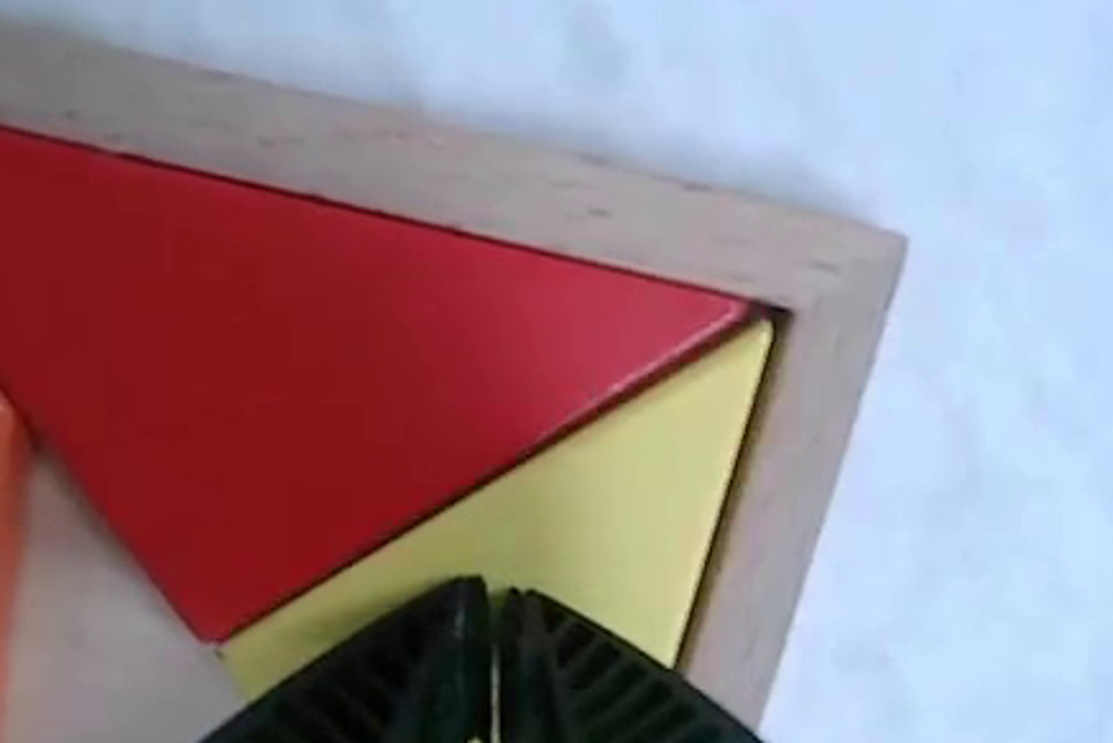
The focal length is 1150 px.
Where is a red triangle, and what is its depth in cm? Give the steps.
Position in the image: (269, 379)
Opposite edges: (176, 609), (272, 191)
Size in the image = sqrt((272 - 176)**2 + (609 - 191)**2) = 429 px
Actual size ~ 4.4 cm
Depth = focal length * actual size / size in the image = 1150 * 4.4 / 429 = 11.8 cm
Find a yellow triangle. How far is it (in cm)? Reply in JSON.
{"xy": [603, 522], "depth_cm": 11.8}
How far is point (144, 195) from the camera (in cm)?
10.9
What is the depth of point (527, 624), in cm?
11.4
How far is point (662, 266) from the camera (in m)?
0.111
